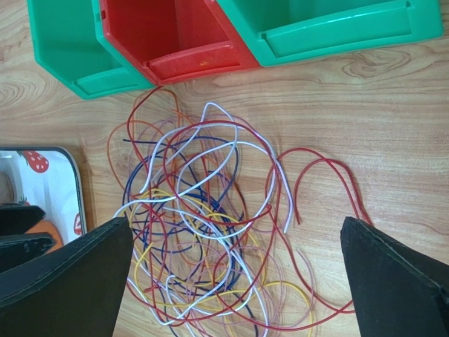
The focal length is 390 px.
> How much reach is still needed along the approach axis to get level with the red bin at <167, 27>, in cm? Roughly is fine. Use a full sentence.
The forward offset of the red bin at <167, 27> from the gripper's fingertips along the gripper's axis is 25 cm.
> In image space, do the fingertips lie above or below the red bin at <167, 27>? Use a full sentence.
The fingertips appear below the red bin at <167, 27> in the photo.
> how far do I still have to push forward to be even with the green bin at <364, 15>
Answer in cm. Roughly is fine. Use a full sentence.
The gripper's remaining advance to be level with the green bin at <364, 15> is 13 cm.
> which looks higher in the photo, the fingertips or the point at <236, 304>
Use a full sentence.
The fingertips are higher in the photo.
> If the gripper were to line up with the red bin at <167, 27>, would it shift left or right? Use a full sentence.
For alignment with the red bin at <167, 27>, the direction of travel is left.
